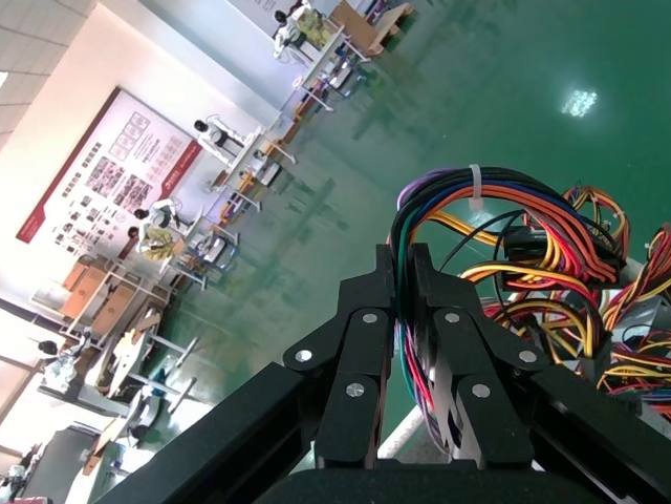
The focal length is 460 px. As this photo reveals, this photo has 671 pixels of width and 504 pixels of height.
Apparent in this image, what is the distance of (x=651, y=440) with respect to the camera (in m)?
0.078

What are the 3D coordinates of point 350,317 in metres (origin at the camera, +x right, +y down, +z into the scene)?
(0.004, 0.018, 0.125)

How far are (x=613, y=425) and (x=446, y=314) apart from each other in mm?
49

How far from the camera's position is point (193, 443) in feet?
0.276

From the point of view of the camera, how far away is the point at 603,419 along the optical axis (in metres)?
0.084

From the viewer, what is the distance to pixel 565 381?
96mm

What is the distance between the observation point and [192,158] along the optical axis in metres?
7.448

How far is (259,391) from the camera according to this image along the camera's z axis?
3.84 inches

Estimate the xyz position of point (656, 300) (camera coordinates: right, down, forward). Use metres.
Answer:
(0.321, 0.049, 0.426)

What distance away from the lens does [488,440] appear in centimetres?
8.0

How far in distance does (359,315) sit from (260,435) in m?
0.045

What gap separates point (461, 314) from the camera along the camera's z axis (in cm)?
12.2

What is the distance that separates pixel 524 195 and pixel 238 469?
140 mm

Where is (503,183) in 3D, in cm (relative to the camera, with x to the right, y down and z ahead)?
(6.5, -2.6, 17.0)

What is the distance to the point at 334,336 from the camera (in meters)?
0.117

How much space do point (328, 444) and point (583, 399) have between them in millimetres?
53

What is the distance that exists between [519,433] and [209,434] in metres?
0.057
